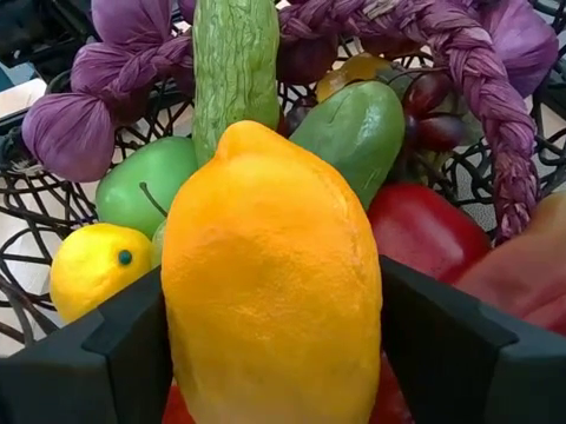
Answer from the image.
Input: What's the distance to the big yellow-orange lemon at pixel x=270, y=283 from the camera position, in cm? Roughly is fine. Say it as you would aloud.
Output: Eight centimetres
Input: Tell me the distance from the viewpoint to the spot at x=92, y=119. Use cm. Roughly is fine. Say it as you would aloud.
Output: Nineteen centimetres
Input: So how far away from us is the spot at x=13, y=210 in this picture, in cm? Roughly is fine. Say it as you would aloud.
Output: Nineteen centimetres
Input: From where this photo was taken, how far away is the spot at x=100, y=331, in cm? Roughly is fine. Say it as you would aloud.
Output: Six centimetres
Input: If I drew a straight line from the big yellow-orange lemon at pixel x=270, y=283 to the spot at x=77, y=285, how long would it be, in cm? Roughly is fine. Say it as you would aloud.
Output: Thirteen centimetres
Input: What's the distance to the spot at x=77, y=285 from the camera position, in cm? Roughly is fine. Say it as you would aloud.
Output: Sixteen centimetres
